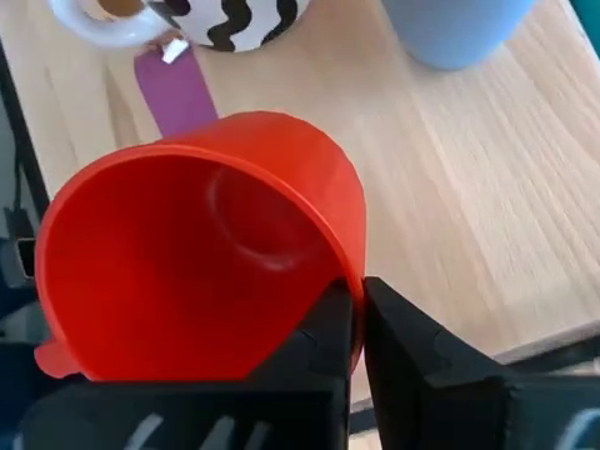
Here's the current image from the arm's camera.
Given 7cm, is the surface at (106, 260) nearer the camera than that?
no
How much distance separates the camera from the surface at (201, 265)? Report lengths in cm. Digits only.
15.4
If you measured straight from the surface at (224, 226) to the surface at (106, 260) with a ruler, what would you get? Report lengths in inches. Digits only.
1.9
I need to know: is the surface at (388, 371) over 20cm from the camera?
no
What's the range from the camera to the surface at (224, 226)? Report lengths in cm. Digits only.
16.2
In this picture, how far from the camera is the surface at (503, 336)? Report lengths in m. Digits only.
0.203
